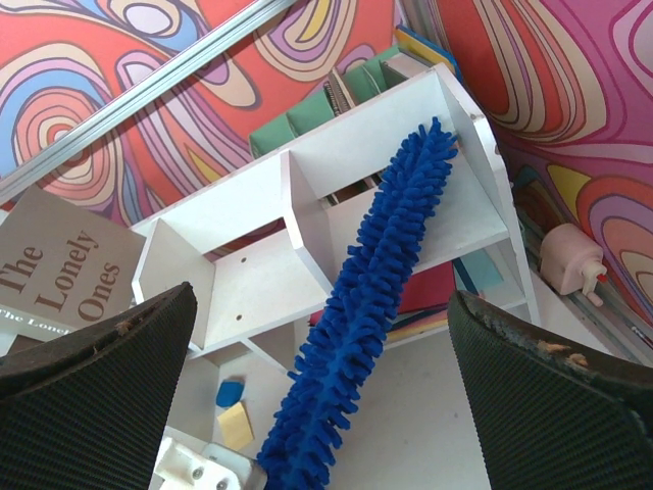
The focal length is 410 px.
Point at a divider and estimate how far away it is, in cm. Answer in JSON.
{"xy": [168, 262], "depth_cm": 49.3}
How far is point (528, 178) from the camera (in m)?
0.632
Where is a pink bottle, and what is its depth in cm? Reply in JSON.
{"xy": [572, 267], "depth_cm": 53.8}
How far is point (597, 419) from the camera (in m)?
0.069
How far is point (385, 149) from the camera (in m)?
0.468
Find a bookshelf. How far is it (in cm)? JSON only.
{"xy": [275, 281], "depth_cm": 49.9}
